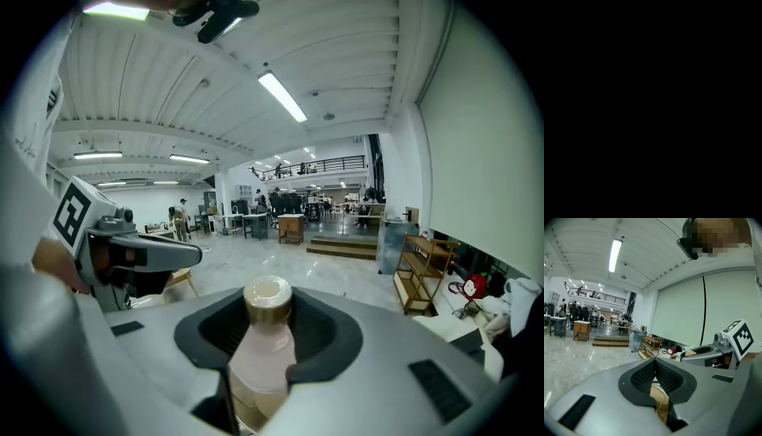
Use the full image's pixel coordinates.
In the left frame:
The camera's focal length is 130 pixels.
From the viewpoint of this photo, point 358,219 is 3.40 metres away.
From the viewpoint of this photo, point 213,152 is 3.46 metres away.
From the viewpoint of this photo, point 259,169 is 5.52 metres away.
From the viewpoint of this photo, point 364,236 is 2.57 metres away.
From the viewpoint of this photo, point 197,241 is 3.97 metres away.
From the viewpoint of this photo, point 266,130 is 2.62 metres away.
